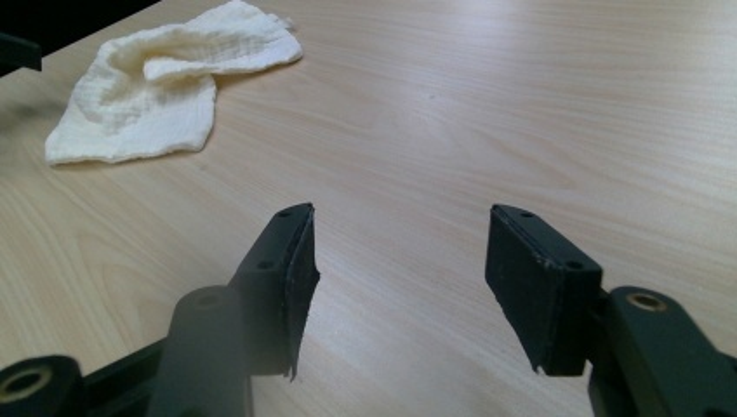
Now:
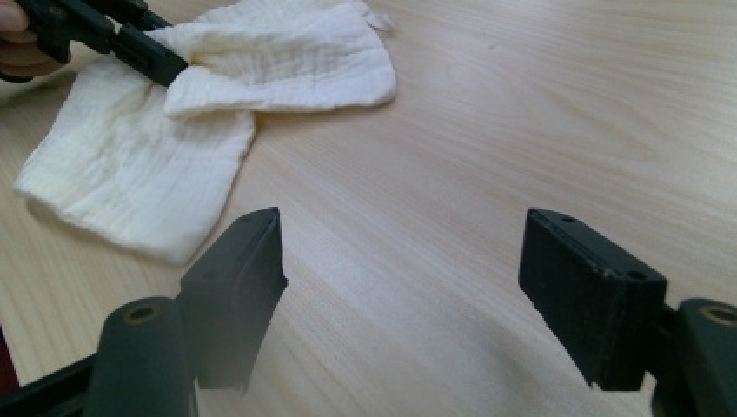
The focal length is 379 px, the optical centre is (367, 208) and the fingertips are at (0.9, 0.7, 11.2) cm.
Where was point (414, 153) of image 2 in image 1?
[364, 195]
